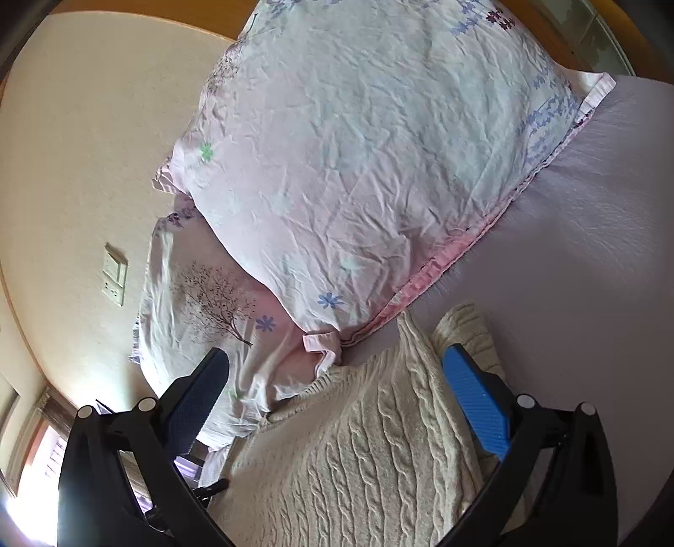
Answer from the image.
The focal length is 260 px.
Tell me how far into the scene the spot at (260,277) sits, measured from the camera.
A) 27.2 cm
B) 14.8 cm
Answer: A)
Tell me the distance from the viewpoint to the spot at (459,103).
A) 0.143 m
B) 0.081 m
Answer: A)
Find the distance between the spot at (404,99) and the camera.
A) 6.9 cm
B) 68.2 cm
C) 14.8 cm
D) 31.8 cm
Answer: C)
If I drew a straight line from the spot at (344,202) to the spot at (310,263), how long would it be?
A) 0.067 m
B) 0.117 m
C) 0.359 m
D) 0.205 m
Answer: A)
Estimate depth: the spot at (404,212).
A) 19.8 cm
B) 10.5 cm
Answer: A)
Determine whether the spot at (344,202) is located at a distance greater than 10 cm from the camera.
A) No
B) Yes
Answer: B)
